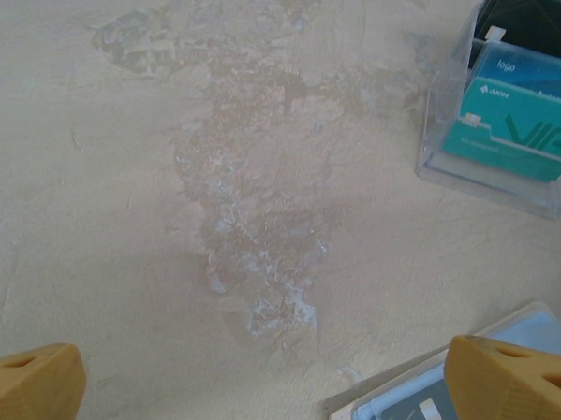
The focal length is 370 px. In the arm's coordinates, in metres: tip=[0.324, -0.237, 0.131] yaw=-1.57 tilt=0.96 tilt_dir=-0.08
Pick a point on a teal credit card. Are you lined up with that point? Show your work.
Teal credit card: at (506, 130)
Going straight down, the gripper lands at: (234, 387)
Offset right in the image ~ 0.181 m
Offset up in the image ~ 0.164 m
Image right, in the arm's axes = (cos(yaw), sin(yaw)) = (cos(-1.57), sin(-1.57)) = (0.001, -1.000)
Image up, in the arm's axes = (-sin(yaw), cos(yaw)) = (1.000, 0.001)
Move = offset right * image right + offset up * image up = 0.181 * (0.001, -1.000) + 0.164 * (1.000, 0.001) = (0.164, -0.181) m
Target = tip + move = (0.324, -0.237) + (0.164, -0.181) = (0.488, -0.418) m
Distance to move = sqrt(0.164**2 + (-0.181)**2) = 0.244 m
Lined up (within 0.02 m)? 0.244 >= 0.02, so no
